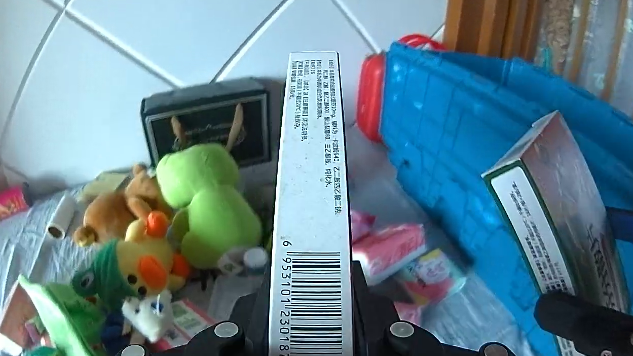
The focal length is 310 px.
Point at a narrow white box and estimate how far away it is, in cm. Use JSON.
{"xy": [313, 207], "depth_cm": 9.6}
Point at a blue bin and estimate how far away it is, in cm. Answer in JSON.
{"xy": [468, 146], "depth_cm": 39.1}
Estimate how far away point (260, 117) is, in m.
0.669
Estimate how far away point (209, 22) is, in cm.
61.5
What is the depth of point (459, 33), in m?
0.799
